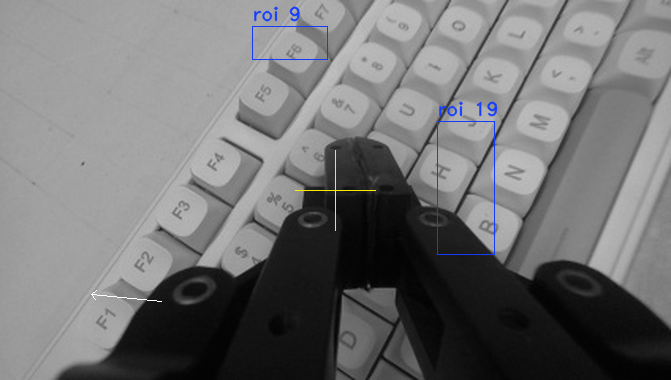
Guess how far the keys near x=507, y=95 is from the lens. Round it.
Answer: ~11 centimetres
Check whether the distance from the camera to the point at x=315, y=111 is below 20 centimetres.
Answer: yep
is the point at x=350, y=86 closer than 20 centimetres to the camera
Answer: yep
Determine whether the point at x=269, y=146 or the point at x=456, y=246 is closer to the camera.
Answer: the point at x=456, y=246
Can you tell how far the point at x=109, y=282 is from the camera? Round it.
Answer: ~11 centimetres
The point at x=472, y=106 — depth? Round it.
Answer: ~11 centimetres
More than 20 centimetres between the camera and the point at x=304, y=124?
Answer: nope
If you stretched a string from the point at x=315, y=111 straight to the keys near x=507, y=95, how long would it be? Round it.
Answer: ~6 centimetres
